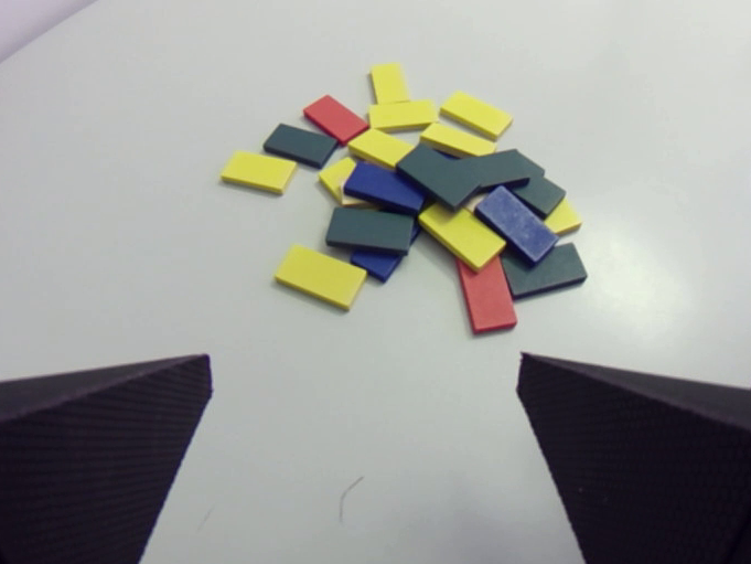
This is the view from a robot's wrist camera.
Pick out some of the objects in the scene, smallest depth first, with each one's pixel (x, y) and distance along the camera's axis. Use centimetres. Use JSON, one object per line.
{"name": "red block", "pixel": [486, 294], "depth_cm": 23.3}
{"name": "dark green block", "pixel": [562, 266], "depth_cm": 23.7}
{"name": "yellow block", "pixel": [322, 276], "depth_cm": 24.6}
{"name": "yellow block", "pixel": [461, 232], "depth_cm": 24.6}
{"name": "blue block", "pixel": [501, 210], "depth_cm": 24.6}
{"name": "dark green block", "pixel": [446, 179], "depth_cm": 25.2}
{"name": "yellow block", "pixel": [564, 219], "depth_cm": 25.2}
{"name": "dark green block", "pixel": [350, 227], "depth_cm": 25.3}
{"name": "dark green block", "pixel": [542, 195], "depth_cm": 25.5}
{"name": "blue block", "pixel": [379, 185], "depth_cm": 26.0}
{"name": "yellow block", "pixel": [444, 138], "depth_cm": 28.3}
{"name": "yellow block", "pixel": [374, 146], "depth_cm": 28.4}
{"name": "yellow block", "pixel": [269, 173], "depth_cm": 28.7}
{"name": "dark green block", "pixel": [312, 149], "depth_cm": 29.4}
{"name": "yellow block", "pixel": [483, 118], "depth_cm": 29.7}
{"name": "yellow block", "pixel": [412, 114], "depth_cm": 30.3}
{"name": "red block", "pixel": [325, 113], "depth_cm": 31.1}
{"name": "yellow block", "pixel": [389, 85], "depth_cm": 32.1}

